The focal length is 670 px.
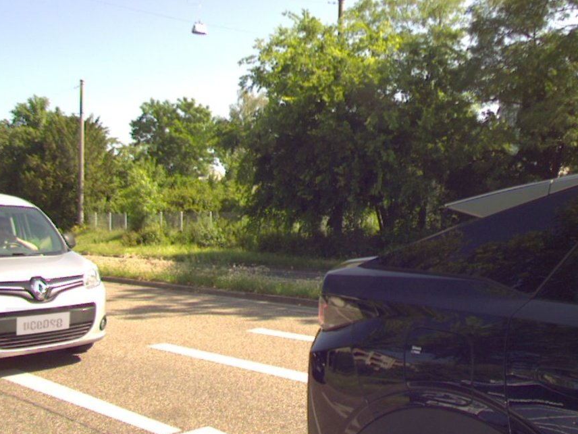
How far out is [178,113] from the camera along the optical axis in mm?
64435

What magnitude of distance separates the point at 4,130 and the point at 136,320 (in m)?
55.1

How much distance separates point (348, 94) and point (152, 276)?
36.7 ft

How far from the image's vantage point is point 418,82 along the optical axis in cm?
2244

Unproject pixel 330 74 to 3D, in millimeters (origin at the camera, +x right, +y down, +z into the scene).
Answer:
(1373, -4534, 21934)

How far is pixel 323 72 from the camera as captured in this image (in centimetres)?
2262

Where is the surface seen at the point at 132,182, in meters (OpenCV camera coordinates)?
(-9.82, -2.13, 42.65)

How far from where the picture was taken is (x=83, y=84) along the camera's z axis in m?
49.1

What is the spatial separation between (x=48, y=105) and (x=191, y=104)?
12.3m

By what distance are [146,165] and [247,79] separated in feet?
103

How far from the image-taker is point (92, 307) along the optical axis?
6.86 metres

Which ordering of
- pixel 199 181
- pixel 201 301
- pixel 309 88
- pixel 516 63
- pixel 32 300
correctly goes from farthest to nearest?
1. pixel 199 181
2. pixel 309 88
3. pixel 516 63
4. pixel 201 301
5. pixel 32 300

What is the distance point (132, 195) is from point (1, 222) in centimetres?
3453

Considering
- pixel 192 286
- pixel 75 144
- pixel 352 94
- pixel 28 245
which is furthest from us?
pixel 75 144

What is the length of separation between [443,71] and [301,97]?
5.07m

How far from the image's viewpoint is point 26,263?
6707 mm

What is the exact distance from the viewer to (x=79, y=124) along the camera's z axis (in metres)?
48.9

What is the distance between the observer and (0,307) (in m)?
6.21

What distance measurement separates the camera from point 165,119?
64265 millimetres

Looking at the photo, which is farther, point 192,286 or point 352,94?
point 352,94

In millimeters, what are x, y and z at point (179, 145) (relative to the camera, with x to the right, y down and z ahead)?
(-10779, -6879, 66719)

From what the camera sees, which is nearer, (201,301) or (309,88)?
(201,301)

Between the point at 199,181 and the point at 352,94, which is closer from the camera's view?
the point at 352,94
